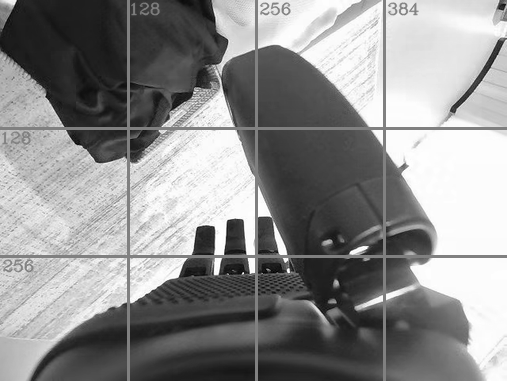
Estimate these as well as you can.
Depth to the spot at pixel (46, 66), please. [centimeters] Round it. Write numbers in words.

Thirty-eight centimetres

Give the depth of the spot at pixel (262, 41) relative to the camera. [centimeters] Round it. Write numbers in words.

Forty-nine centimetres

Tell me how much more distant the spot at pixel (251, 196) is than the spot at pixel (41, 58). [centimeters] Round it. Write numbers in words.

One hundred twelve centimetres

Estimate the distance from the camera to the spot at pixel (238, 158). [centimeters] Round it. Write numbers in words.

One hundred twenty-five centimetres

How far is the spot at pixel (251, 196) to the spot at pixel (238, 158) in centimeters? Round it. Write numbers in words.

Thirty-three centimetres

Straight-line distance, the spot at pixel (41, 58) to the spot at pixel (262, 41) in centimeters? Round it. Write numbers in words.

Thirty-eight centimetres

